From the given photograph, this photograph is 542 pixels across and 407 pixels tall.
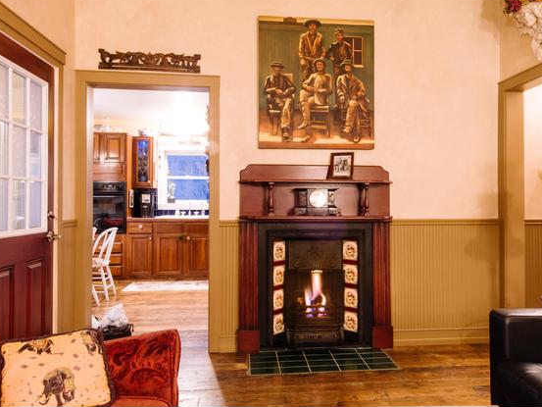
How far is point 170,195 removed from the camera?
7.59 metres

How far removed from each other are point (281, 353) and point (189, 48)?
8.54 feet

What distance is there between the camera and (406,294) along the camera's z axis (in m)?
3.44

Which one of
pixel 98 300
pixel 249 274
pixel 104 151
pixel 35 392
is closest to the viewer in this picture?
pixel 35 392

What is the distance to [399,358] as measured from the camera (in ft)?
10.1

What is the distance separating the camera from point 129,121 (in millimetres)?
7374

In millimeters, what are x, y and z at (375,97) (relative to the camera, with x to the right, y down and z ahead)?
(913, -921, 3414)

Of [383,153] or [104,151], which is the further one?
[104,151]

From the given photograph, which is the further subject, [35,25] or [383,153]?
[383,153]

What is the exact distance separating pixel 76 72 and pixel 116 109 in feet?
11.5

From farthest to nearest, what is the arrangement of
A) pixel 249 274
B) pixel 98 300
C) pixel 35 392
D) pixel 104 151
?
1. pixel 104 151
2. pixel 98 300
3. pixel 249 274
4. pixel 35 392

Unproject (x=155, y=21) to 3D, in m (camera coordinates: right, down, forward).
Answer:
(-0.95, -1.50, 3.28)

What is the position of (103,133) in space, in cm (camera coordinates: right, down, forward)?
(-288, -120, 692)

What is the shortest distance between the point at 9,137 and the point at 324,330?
2626mm

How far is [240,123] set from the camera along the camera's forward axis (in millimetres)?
3347

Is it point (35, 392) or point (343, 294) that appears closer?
point (35, 392)

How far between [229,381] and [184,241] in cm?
403

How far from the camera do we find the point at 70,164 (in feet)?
10.6

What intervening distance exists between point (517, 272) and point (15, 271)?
12.6ft

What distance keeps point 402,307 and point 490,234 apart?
3.37 feet

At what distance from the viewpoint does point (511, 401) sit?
1755 millimetres

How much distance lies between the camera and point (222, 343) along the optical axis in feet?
10.8

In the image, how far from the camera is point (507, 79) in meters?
3.35
